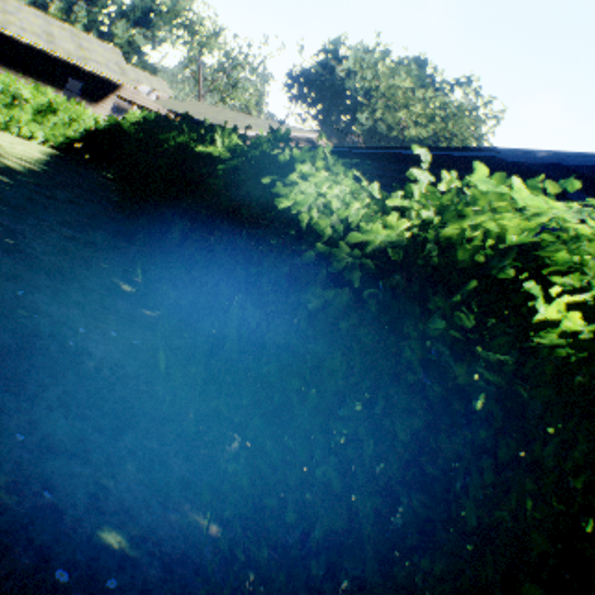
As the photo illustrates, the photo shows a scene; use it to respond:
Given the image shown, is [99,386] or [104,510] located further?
[99,386]

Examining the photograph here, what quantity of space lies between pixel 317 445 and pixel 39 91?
1045 inches

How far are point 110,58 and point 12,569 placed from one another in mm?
38853

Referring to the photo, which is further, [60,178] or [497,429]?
[60,178]

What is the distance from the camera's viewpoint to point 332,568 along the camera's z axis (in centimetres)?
313

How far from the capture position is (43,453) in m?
4.76

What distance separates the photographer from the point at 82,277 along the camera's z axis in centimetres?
951

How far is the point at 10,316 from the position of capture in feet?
22.6

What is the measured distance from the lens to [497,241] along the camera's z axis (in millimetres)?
2395

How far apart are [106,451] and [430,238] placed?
3.55 metres

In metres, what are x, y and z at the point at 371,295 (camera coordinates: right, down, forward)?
(0.36, -0.02, 2.98)

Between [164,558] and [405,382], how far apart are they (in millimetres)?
2411

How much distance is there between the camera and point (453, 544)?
99.2 inches

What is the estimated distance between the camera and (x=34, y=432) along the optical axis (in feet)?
16.3

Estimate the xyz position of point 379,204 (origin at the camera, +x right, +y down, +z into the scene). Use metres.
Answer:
(0.46, -0.55, 3.40)

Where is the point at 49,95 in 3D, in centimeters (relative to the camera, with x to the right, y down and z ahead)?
(-1089, -887, 2455)

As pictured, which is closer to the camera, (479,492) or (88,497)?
(479,492)

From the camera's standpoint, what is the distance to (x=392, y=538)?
289 cm

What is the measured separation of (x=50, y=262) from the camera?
9554mm

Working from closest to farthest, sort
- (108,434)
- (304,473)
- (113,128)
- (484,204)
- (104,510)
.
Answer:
(484,204) < (304,473) < (104,510) < (108,434) < (113,128)

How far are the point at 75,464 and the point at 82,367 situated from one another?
1.82 meters

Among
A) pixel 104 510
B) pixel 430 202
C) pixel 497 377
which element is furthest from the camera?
pixel 104 510

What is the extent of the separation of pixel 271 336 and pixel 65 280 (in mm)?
5793
